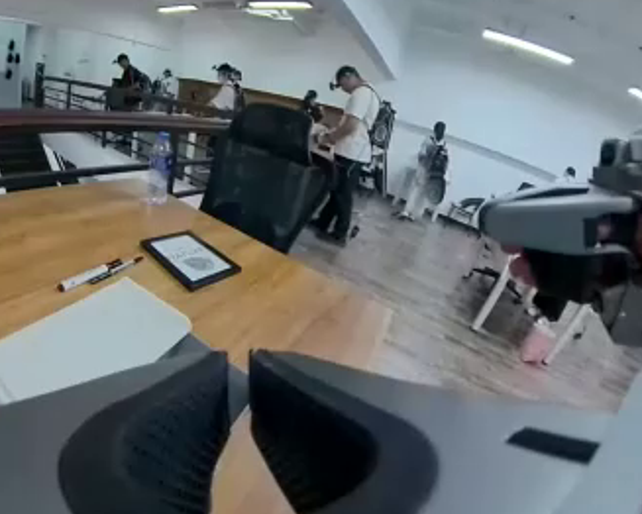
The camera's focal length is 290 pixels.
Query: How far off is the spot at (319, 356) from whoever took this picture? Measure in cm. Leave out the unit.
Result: 54.1
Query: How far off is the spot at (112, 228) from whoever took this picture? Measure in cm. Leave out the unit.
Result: 62.4
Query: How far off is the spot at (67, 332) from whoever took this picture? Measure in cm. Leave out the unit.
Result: 27.6
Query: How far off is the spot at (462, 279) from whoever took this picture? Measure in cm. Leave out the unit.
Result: 344.1
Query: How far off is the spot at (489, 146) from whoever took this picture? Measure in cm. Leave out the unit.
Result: 490.9
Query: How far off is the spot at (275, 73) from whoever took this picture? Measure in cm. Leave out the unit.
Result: 508.9
